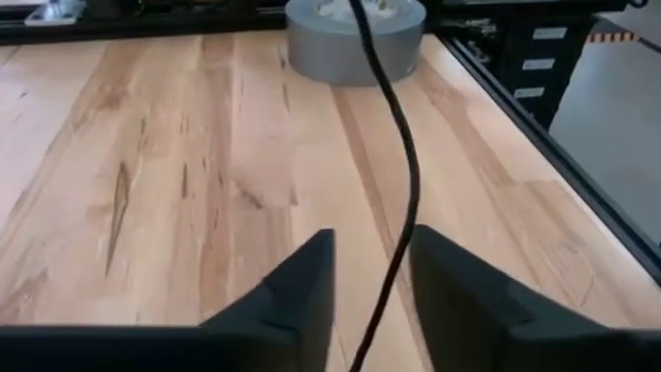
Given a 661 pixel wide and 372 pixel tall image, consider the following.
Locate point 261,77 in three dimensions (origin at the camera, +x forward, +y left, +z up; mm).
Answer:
(388, 65, 103)

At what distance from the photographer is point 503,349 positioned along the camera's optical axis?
0.208ft

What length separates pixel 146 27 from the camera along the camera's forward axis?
1.484 feet

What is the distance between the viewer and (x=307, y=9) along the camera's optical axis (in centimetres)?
38.9

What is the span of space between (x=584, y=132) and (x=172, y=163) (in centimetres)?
172.5

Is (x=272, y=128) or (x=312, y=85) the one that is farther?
(x=312, y=85)

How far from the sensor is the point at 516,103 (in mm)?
358

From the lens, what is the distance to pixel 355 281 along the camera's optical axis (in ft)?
0.725

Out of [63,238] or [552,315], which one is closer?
[552,315]

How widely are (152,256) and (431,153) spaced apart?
0.653 ft

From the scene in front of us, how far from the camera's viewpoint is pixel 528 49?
1.751 ft

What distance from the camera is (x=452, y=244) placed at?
0.294 feet

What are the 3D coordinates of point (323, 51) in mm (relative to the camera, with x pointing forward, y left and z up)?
(365, 6, 121)

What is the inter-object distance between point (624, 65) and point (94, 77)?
2448 millimetres

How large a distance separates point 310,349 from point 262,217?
0.610 feet

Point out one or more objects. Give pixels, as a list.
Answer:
- thin black cord [405, 133]

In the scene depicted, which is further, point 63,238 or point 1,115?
point 1,115

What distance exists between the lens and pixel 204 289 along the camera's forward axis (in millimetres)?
218
